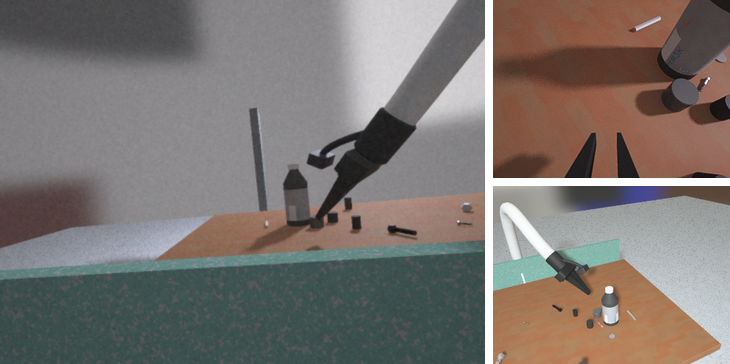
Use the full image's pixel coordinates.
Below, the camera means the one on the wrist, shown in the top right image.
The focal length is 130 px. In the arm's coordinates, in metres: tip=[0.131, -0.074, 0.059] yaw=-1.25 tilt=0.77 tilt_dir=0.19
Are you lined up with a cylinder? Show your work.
Cylinder: at (680, 95)
Going straight down, the gripper lands at: (603, 143)
Error right in the picture ≈ 0.082 m
Error up in the picture ≈ 0.048 m
Picture right, in the arm's axes = (cos(yaw), sin(yaw)) = (cos(-1.25), sin(-1.25)) = (0.315, -0.949)
Picture up, in the arm's axes = (-sin(yaw), cos(yaw)) = (0.949, 0.315)
Move = error right × picture right + error up × picture up = 0.082 × (0.315, -0.949) + 0.048 × (0.949, 0.315) = (0.071, -0.063) m
Goal = tip + move = (0.131, -0.074) + (0.071, -0.063) = (0.202, -0.137) m
Length of the move = √(0.071² + (-0.063)²) = 0.095 m
Lined up (within 0.02 m)? 0.095 ≥ 0.02, so no
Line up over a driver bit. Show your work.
Driver bit: at (646, 23)
Going straight down, the gripper lands at: (603, 143)
Error right in the picture ≈ 0.069 m
Error up in the picture ≈ 0.191 m
Picture right, in the arm's axes = (cos(yaw), sin(yaw)) = (cos(-1.25), sin(-1.25)) = (0.315, -0.949)
Picture up, in the arm's axes = (-sin(yaw), cos(yaw)) = (0.949, 0.315)
Move = error right × picture right + error up × picture up = 0.069 × (0.315, -0.949) + 0.191 × (0.949, 0.315) = (0.203, -0.005) m
Goal = tip + move = (0.131, -0.074) + (0.203, -0.005) = (0.334, -0.079) m
Length of the move = √(0.203² + (-0.005)²) = 0.203 m
Lined up before the move (within 0.02 m)? 0.203 ≥ 0.02, so no
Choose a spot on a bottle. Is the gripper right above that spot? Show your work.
Bottle: at (707, 22)
Going straight down, the gripper lands at: (603, 143)
Error right in the picture ≈ 0.088 m
Error up in the picture ≈ 0.095 m
Picture right, in the arm's axes = (cos(yaw), sin(yaw)) = (cos(-1.25), sin(-1.25)) = (0.315, -0.949)
Picture up, in the arm's axes = (-sin(yaw), cos(yaw)) = (0.949, 0.315)
Move = error right × picture right + error up × picture up = 0.088 × (0.315, -0.949) + 0.095 × (0.949, 0.315) = (0.118, -0.054) m
Goal = tip + move = (0.131, -0.074) + (0.118, -0.054) = (0.249, -0.128) m
Length of the move = √(0.118² + (-0.054)²) = 0.130 m
Lined up (within 0.02 m)? 0.130 ≥ 0.02, so no
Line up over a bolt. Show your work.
Bolt: at (704, 83)
Going straight down, the gripper lands at: (603, 143)
Error right in the picture ≈ 0.141 m
Error up in the picture ≈ 0.080 m
Picture right, in the arm's axes = (cos(yaw), sin(yaw)) = (cos(-1.25), sin(-1.25)) = (0.315, -0.949)
Picture up, in the arm's axes = (-sin(yaw), cos(yaw)) = (0.949, 0.315)
Move = error right × picture right + error up × picture up = 0.141 × (0.315, -0.949) + 0.080 × (0.949, 0.315) = (0.120, -0.109) m
Goal = tip + move = (0.131, -0.074) + (0.120, -0.109) = (0.251, -0.183) m
Length of the move = √(0.120² + (-0.109)²) = 0.162 m
Lined up before the move (within 0.02 m)? 0.162 ≥ 0.02, so no
